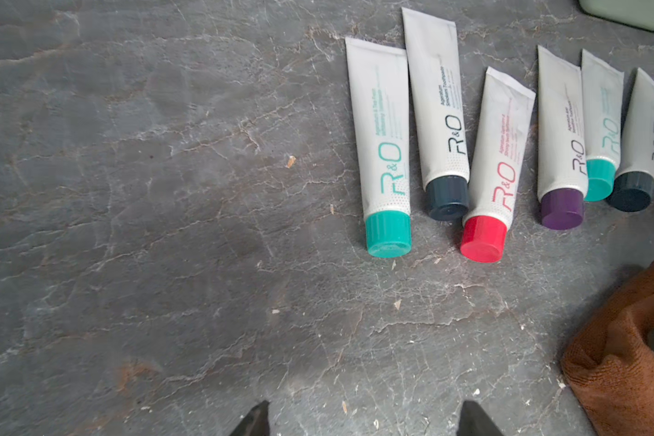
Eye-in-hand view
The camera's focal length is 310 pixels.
**Question:** What depth would a depth sensor at the camera report for the white toothpaste tube near (432,38)?
**Answer:** Around 24.4 cm.

**Question:** Does the white toothpaste tube near (432,38) stretch wider than 1.8 cm?
**Answer:** Yes

